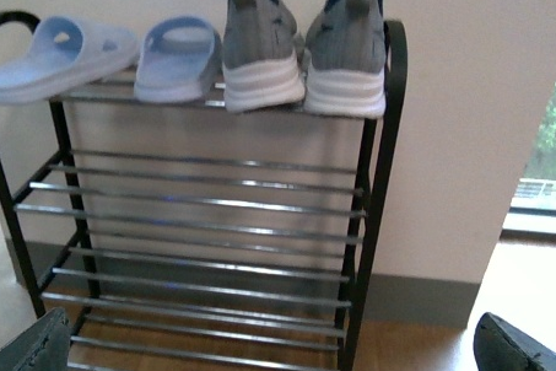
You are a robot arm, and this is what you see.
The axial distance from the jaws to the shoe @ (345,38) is 41.3 centimetres.
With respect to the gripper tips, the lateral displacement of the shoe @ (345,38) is 9.9 centimetres to the right.
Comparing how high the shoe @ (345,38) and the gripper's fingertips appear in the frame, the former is higher.
